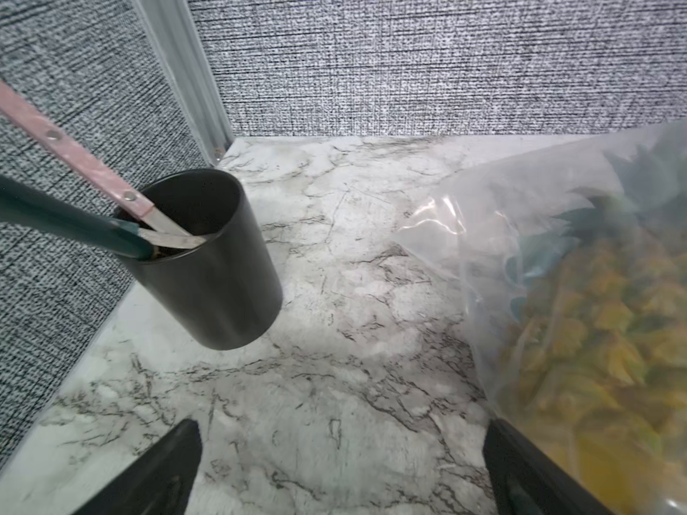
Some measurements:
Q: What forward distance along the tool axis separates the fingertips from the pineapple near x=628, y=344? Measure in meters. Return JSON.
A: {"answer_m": 0.023}
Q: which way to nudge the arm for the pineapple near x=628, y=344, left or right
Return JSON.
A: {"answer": "right"}
